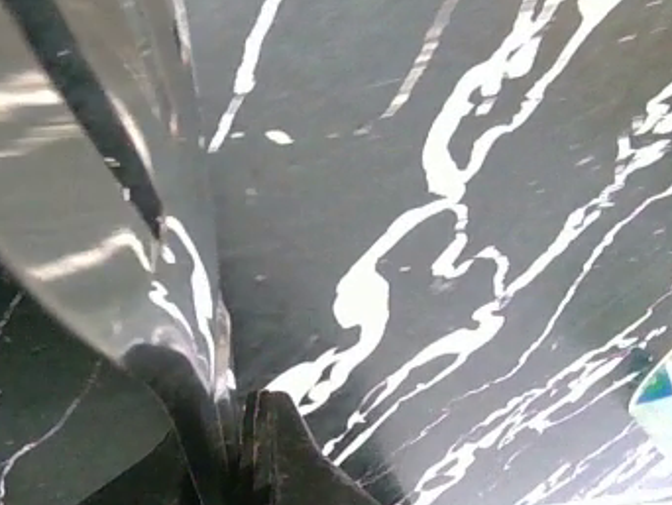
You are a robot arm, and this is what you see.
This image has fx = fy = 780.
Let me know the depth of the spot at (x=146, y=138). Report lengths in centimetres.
10.7 centimetres.
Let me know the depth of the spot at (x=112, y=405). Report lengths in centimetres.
14.7 centimetres.
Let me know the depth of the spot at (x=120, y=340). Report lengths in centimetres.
13.6 centimetres.
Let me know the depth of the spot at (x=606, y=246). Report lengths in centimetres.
19.6 centimetres.
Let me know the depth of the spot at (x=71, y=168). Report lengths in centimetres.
10.3 centimetres.
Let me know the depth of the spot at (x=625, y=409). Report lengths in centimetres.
30.9 centimetres.
